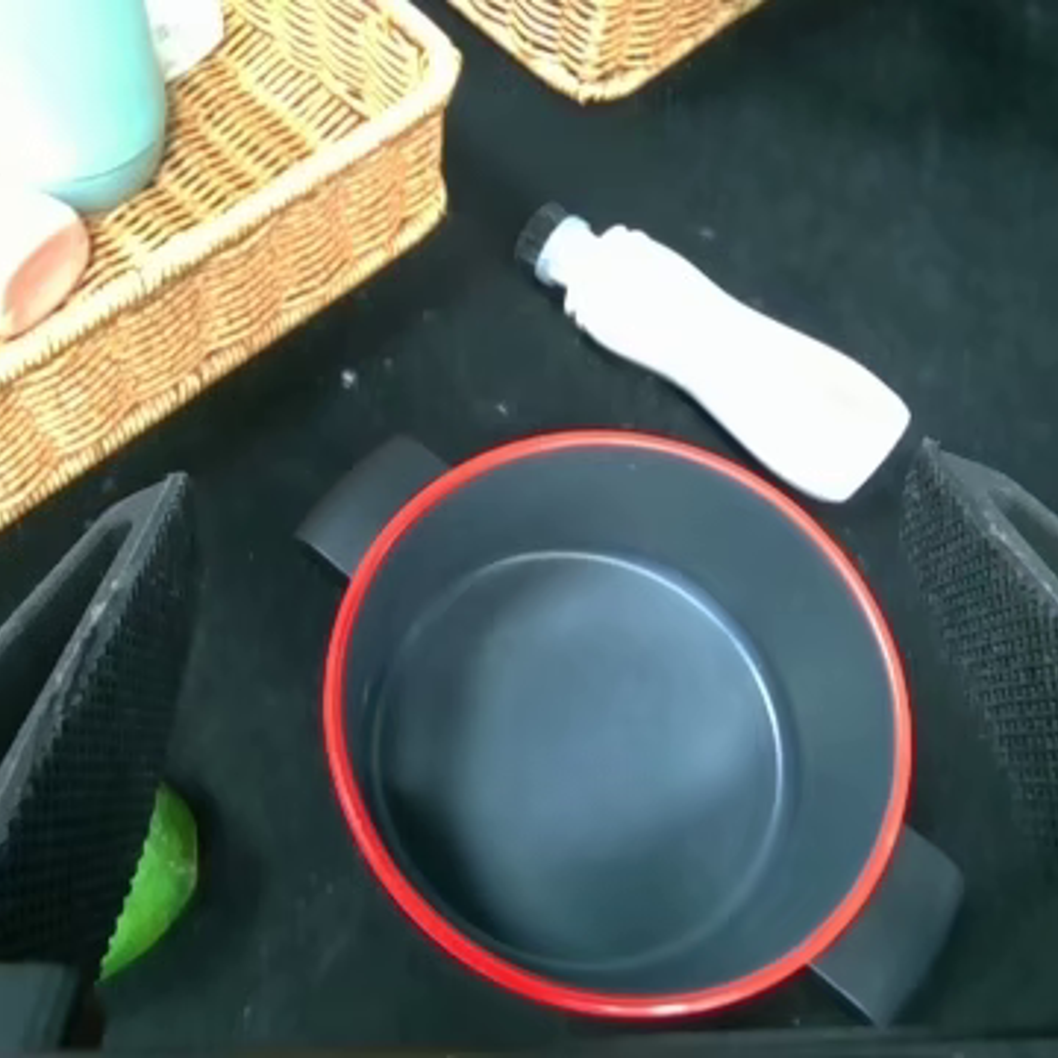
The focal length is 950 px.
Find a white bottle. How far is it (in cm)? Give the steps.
Pixel: (730, 348)
Edge pixels: (537, 215), (879, 464)
Apparent span = √((879 − 537)² + (464 − 215)²) = 423 px
Real span ≈ 15.0 cm
Depth = focal length × real span ÷ apparent span = 950 × 15.0 ÷ 423 = 33.7 cm
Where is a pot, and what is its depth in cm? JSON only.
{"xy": [618, 721], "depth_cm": 30.0}
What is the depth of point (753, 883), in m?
0.278
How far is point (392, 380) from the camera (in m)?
0.347
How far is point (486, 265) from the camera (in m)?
0.372
